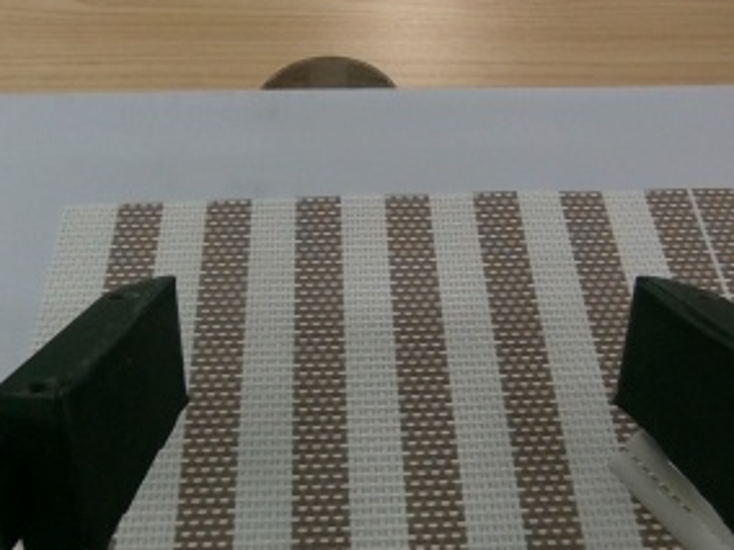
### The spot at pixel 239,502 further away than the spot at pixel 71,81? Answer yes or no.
no

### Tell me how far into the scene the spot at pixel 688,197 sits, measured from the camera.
Maybe 0.147 metres.

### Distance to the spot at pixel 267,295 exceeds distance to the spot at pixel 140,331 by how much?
By about 0.055 metres.

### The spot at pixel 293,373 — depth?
Maybe 0.123 metres.

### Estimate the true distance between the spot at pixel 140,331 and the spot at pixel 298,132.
They're about 0.091 metres apart.

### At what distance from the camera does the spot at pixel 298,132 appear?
0.154 metres or so.

